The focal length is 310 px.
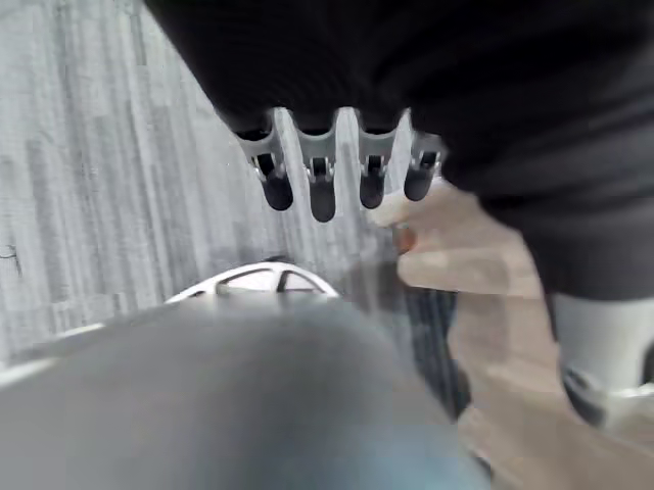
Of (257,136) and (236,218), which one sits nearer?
(257,136)

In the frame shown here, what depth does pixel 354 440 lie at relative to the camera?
0.091 meters

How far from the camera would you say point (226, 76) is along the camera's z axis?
0.246ft

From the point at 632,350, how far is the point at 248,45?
11.1 cm

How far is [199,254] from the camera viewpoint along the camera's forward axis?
552 millimetres

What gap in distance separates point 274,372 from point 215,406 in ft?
0.085

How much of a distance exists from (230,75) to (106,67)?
65.0 cm

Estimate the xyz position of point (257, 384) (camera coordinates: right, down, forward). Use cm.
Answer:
(-2.9, 4.7, 11.3)

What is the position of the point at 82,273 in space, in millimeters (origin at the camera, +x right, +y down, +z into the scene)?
(-429, 32, 525)

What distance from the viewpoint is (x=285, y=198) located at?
0.167 metres

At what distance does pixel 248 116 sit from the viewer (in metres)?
0.098

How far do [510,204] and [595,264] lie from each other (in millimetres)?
20

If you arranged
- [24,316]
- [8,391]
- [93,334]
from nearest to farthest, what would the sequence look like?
[8,391] < [93,334] < [24,316]

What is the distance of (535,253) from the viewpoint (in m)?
0.067

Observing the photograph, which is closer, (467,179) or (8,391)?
(467,179)

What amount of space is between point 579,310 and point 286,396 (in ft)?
0.291

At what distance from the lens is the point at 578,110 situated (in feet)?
0.145

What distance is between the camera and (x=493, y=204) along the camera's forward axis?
2.54 inches

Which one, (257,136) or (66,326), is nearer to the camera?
(257,136)

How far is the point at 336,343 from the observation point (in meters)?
0.153

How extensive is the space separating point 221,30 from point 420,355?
0.638 metres

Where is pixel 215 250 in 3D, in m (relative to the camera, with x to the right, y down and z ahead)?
(-0.217, -0.006, 0.556)

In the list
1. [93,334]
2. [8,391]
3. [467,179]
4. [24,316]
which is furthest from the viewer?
[24,316]
